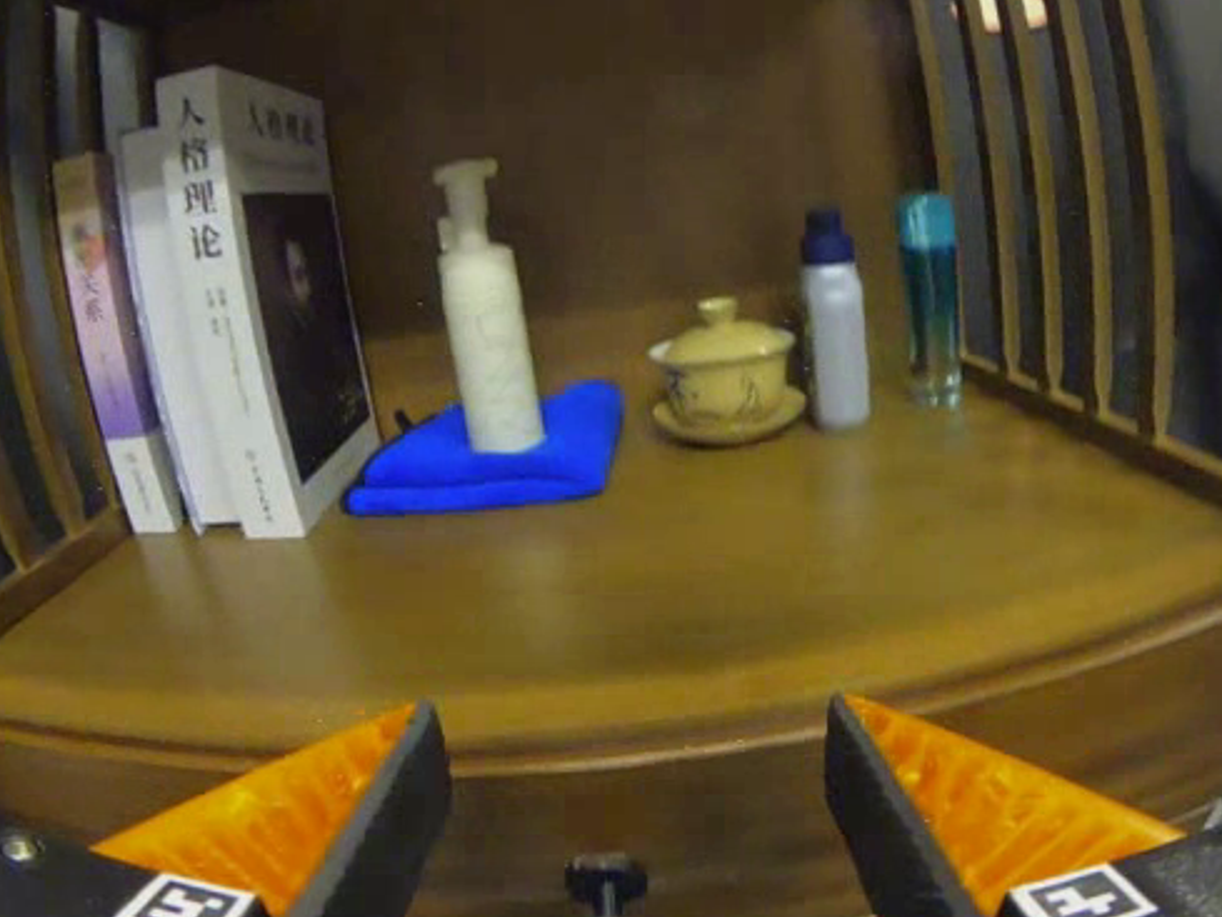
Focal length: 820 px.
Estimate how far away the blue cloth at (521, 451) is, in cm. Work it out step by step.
Physical size ≈ 13.6 cm
Edges: (362, 481), (617, 433)
Apparent size = sqrt((617 - 362)^2 + (481 - 433)^2) = 259 px
Distance from the camera = focal length * physical size / apparent size = 820 * 13.6 / 259 = 43.1 cm
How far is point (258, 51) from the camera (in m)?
0.472
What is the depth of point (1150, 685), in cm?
20.6
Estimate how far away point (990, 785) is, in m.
0.101
